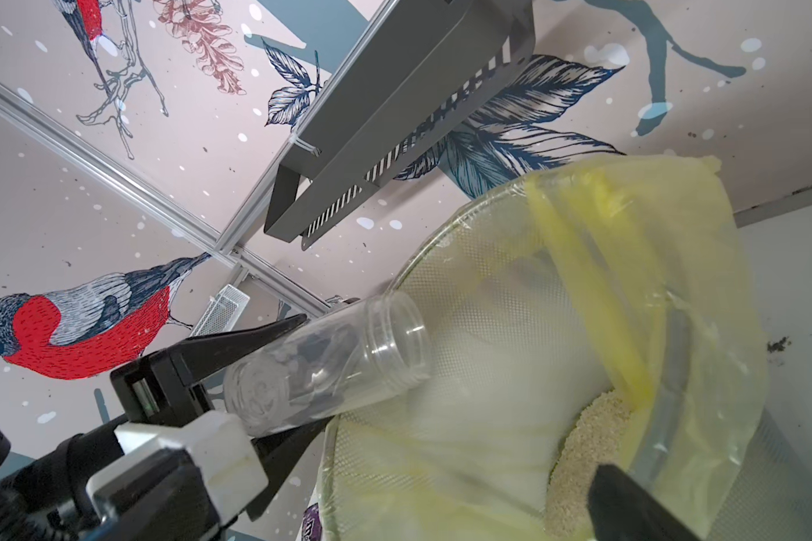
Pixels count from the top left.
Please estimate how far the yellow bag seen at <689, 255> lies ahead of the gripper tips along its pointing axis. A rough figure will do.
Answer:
3 in
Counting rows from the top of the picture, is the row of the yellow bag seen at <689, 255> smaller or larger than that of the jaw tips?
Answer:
Smaller
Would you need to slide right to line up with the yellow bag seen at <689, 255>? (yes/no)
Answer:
Yes
